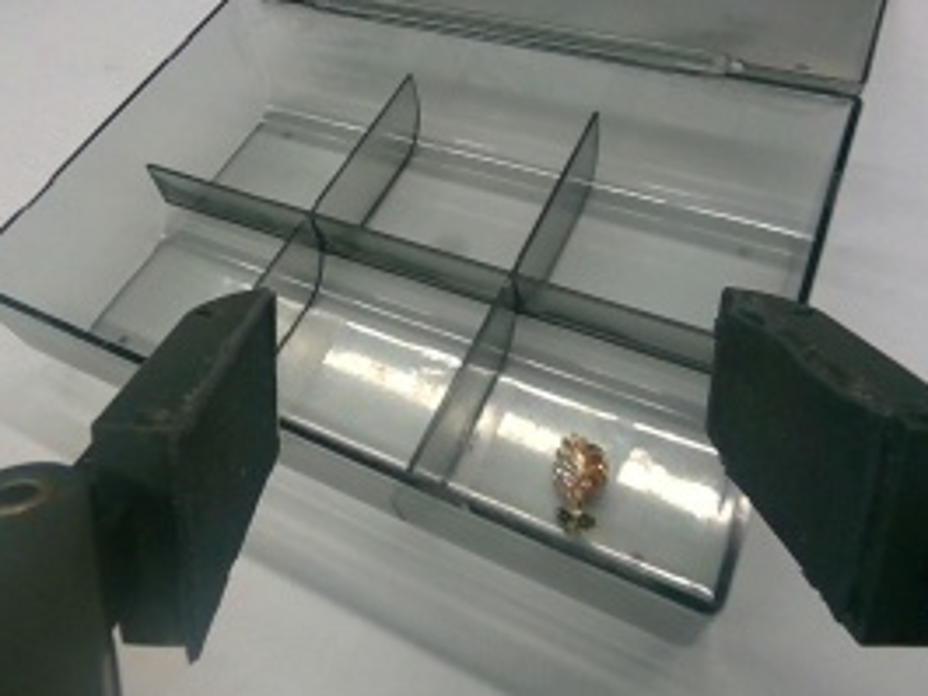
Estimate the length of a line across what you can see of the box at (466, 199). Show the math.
Real size ≈ 19.0 cm
Opposite edges: (124, 104), (805, 295)
Apparent size = √((805 − 124)² + (295 − 104)²) = 707 px
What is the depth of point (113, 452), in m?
0.069
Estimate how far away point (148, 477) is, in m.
0.068
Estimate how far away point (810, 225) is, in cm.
20.2
